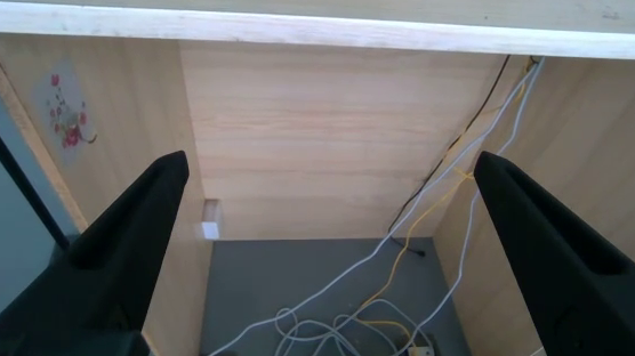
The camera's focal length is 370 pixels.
sensor-to-spot at <127, 95> distance - 18.6 in
d(the spot at <284, 189>, the spot at <210, 253>) - 12.7 in
range to the spot at <628, 51> - 10.0 in
the spot at <628, 51>–the spot at <473, 256> distance - 35.1 in
the spot at <473, 256> distance from viewpoint - 41.9 in
the spot at <284, 189> depth from viewpoint - 42.1 in
straight-line distance the spot at <337, 118> to the spot at <127, 95> - 20.5 in
deeper of the spot at <210, 253> and the spot at <337, 118> - The spot at <210, 253>
